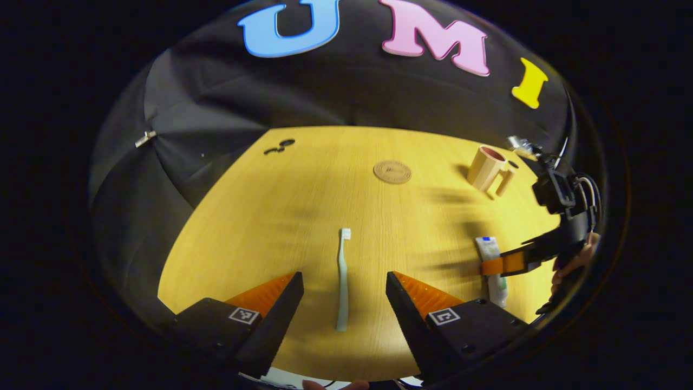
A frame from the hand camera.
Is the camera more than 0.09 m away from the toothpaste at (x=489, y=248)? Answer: Yes.
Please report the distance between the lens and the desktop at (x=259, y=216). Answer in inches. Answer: 11.6 in.
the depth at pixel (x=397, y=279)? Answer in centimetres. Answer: 13.1 cm.
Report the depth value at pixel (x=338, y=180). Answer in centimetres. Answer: 36.8 cm.
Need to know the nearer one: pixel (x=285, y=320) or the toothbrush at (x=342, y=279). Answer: Pixel (x=285, y=320).
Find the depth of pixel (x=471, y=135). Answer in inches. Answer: 19.7 in.
